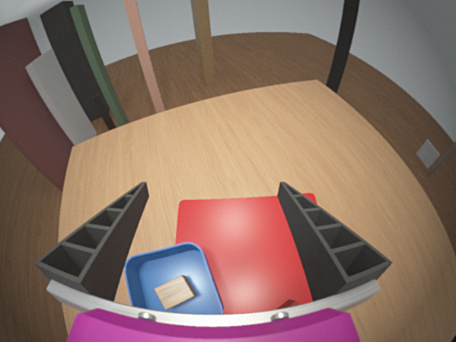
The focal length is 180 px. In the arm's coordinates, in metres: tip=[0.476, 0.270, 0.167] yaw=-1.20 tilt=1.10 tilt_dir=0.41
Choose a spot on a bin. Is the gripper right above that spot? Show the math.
Bin: at (167, 268)
Spot straight below the gripper: (223, 254)
Gap right in the image ≈ -0.101 m
Gap up in the image ≈ -0.030 m
Image right, in the arm's axes = (cos(yaw), sin(yaw)) = (cos(-1.20), sin(-1.20)) = (0.362, -0.932)
Image up, in the arm's axes = (-sin(yaw), cos(yaw)) = (0.932, 0.362)
Move = gap right * image right + gap up * image up = -0.101 * (0.362, -0.932) + (-0.030) * (0.932, 0.362) = (-0.065, 0.083) m
New position = tip + move = (0.476, 0.270) + (-0.065, 0.083) = (0.411, 0.353) m
Length of the move = sqrt((-0.065)^2 + 0.083^2) = 0.105 m
Lined up (within 0.02 m)? 0.105 >= 0.02, so no
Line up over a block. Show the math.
Block: at (175, 292)
Spot straight below the gripper: (223, 254)
Gap right in the image ≈ -0.076 m
Gap up in the image ≈ -0.071 m
Image right, in the arm's axes = (cos(yaw), sin(yaw)) = (cos(-1.20), sin(-1.20)) = (0.362, -0.932)
Image up, in the arm's axes = (-sin(yaw), cos(yaw)) = (0.932, 0.362)
Move = gap right * image right + gap up * image up = -0.076 * (0.362, -0.932) + (-0.071) * (0.932, 0.362) = (-0.094, 0.045) m
New position = tip + move = (0.476, 0.270) + (-0.094, 0.045) = (0.382, 0.315) m
Length of the move = sqrt((-0.094)^2 + 0.045^2) = 0.104 m
Lined up before moving (within 0.02 m)? 0.104 >= 0.02, so no
